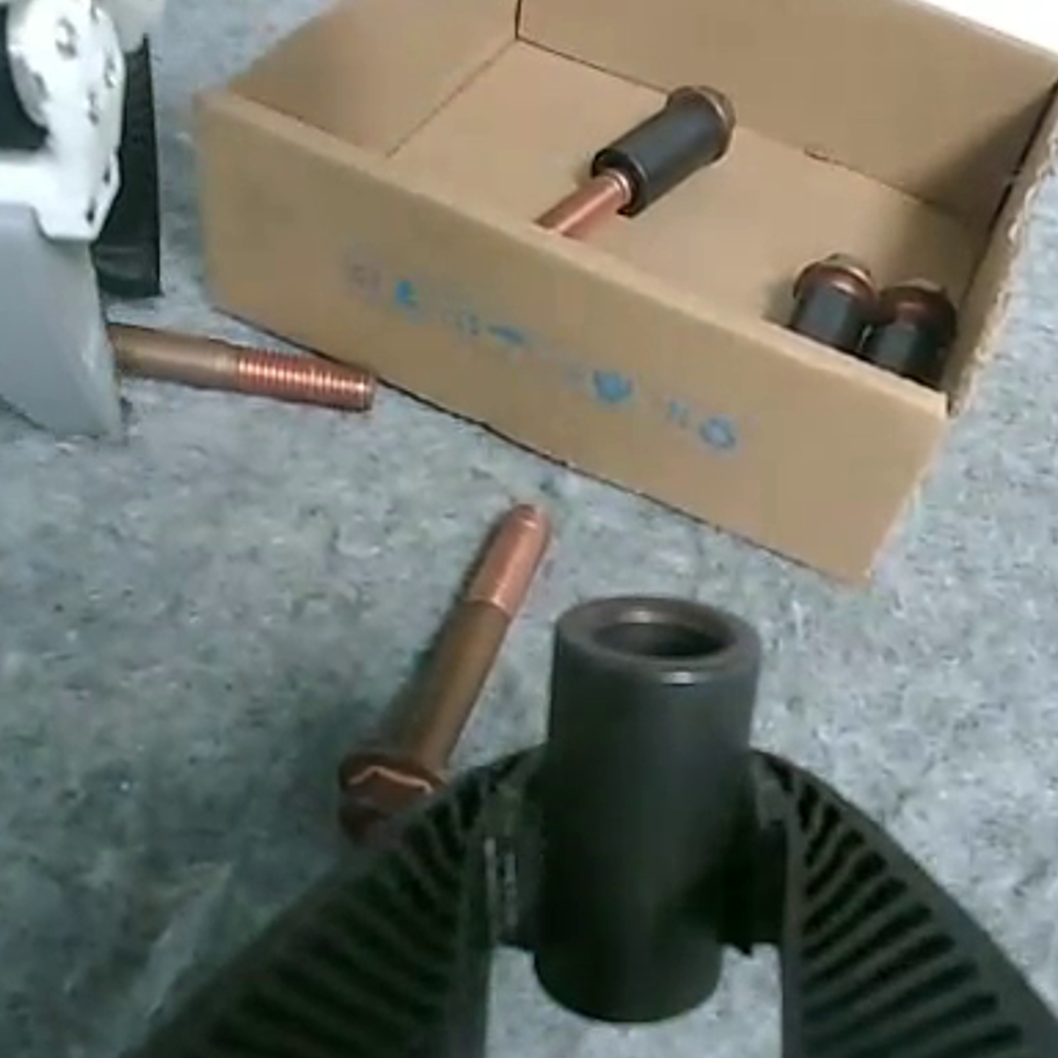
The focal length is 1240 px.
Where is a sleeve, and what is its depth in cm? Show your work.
Pixel: (632, 714)
Opposite edges: (624, 1024), (660, 595)
Size in pixels = √((660 - 624)² + (1024 - 595)²) = 431 px
Actual size ≈ 4.2 cm
Distance = focal length · actual size / size in pixels = 1240 · 4.2 / 431 = 12.1 cm
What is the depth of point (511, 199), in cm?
31.0
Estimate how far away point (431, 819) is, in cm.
11.2
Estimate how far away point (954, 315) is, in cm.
29.4
